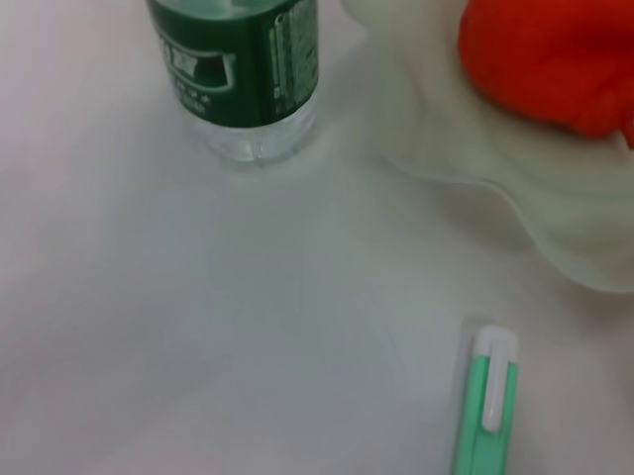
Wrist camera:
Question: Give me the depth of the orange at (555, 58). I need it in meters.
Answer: Roughly 0.233 m.

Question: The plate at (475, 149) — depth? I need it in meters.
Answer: 0.258 m.

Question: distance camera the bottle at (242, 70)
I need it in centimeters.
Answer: 20.4 cm or so.

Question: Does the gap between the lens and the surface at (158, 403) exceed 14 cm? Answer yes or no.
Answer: Yes

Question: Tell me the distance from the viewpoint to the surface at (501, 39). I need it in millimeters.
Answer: Its depth is about 235 mm.

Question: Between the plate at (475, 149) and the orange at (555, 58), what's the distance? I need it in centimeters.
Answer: Estimated: 4.7 cm.

